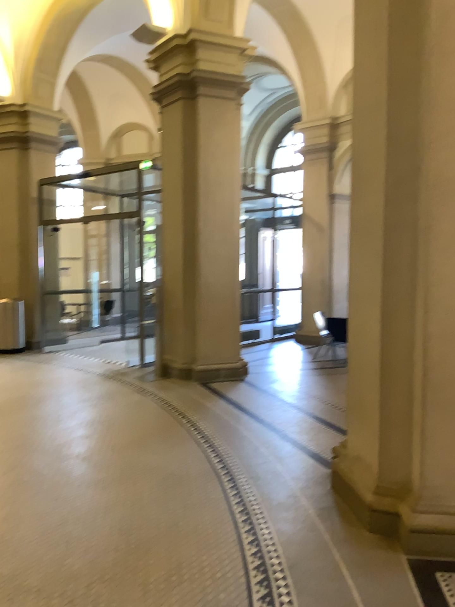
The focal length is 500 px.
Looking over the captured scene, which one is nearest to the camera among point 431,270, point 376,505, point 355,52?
point 431,270

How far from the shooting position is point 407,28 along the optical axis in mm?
2799

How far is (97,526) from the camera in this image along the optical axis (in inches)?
120

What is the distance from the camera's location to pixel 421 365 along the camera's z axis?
9.18 ft

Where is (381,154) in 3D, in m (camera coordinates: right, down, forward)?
(0.91, -0.84, 2.96)

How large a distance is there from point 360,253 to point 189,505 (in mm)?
1969

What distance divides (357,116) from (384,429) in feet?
6.32

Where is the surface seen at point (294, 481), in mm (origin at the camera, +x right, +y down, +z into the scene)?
(492, 1348, 3686)

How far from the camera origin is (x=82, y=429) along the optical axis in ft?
15.8

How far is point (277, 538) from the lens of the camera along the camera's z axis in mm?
2912

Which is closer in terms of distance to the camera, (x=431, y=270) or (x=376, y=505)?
(x=431, y=270)

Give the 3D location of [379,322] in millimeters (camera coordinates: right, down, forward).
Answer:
(916, 154, 3023)

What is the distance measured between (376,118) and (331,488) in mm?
2465

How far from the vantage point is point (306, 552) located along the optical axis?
9.09 ft

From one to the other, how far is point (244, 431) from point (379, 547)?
209 centimetres

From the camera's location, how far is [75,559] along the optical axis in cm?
269

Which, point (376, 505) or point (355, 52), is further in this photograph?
point (355, 52)

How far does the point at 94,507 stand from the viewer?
129 inches

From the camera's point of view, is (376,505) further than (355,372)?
No

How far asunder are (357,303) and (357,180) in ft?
2.56

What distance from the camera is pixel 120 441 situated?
14.8 feet

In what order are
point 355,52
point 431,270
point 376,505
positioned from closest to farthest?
1. point 431,270
2. point 376,505
3. point 355,52

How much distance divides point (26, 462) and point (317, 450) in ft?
7.84
